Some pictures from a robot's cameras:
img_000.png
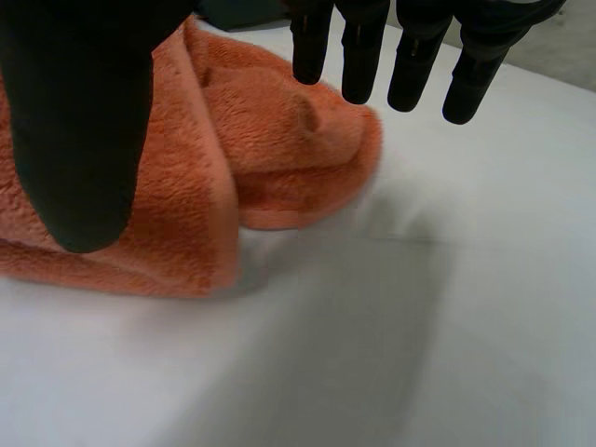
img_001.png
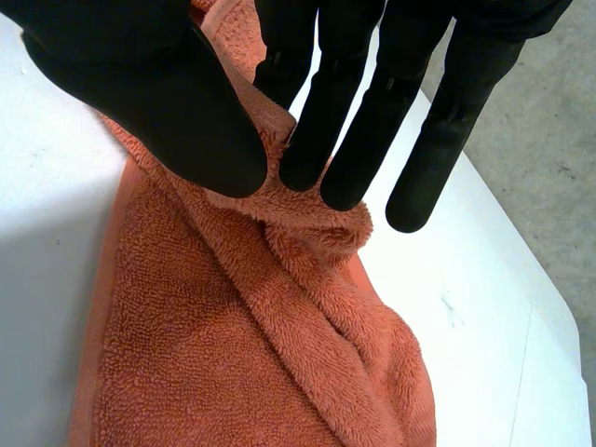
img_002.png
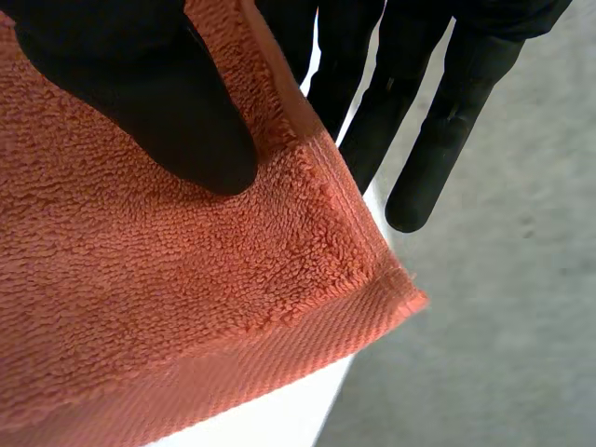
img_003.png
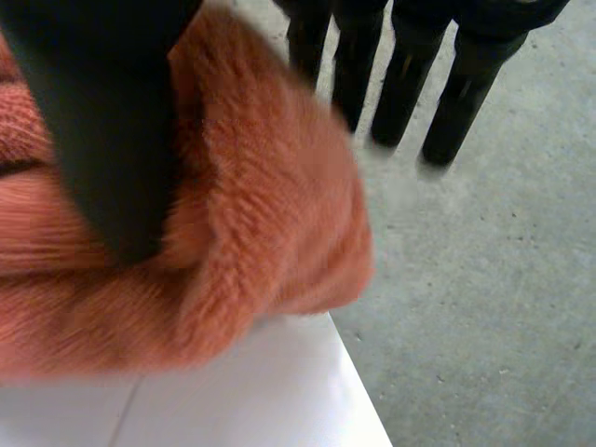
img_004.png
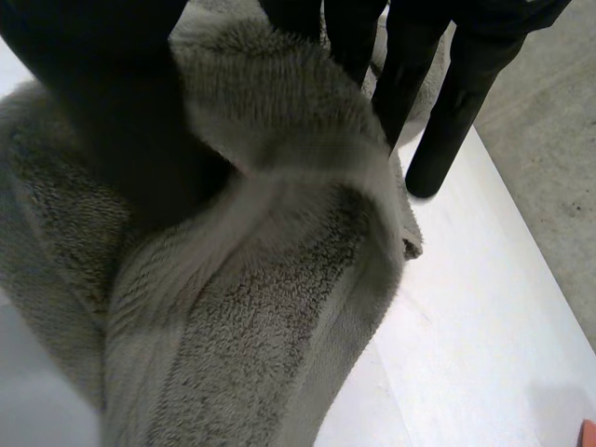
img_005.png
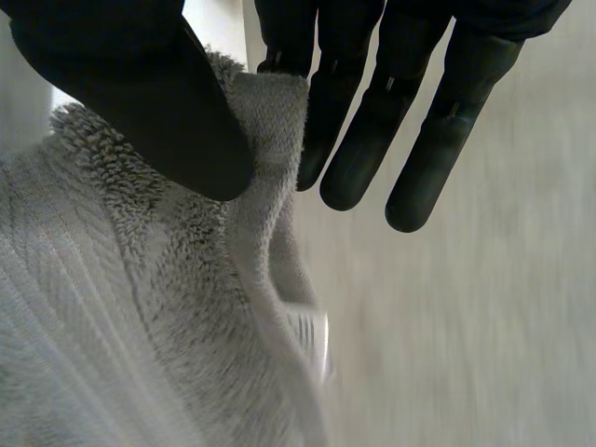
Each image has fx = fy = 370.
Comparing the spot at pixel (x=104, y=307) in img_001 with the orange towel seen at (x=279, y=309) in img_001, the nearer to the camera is the spot at pixel (x=104, y=307) in img_001.
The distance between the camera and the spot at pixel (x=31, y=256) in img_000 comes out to fourteen centimetres.
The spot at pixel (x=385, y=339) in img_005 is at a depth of fifty-seven centimetres.
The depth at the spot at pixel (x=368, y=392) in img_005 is fifty-seven centimetres.
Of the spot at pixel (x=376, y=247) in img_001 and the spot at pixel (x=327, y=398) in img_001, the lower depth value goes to the spot at pixel (x=327, y=398) in img_001.
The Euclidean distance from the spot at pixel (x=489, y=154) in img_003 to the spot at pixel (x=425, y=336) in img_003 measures twenty-nine centimetres.
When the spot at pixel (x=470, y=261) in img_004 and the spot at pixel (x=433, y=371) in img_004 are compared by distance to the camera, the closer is the spot at pixel (x=433, y=371) in img_004.
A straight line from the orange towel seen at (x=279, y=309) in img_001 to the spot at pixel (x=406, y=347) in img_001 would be eight centimetres long.
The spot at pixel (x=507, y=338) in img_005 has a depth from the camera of fifty-two centimetres.
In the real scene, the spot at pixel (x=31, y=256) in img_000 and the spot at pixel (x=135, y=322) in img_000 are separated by five centimetres, point to point.
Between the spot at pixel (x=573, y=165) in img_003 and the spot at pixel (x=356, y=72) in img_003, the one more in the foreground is the spot at pixel (x=356, y=72) in img_003.
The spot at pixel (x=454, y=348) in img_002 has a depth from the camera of sixty-six centimetres.
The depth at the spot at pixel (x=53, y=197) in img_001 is fifteen centimetres.
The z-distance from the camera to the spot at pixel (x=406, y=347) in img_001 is twenty centimetres.
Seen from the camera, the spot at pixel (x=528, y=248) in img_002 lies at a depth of fifty-six centimetres.
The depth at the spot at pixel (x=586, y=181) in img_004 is fifty-seven centimetres.
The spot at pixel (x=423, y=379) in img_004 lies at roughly twenty-three centimetres from the camera.
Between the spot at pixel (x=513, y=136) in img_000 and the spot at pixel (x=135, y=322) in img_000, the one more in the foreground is the spot at pixel (x=135, y=322) in img_000.
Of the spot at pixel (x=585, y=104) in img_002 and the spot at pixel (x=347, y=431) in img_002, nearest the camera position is the spot at pixel (x=585, y=104) in img_002.
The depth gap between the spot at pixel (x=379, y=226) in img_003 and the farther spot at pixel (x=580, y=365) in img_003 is eleven centimetres.
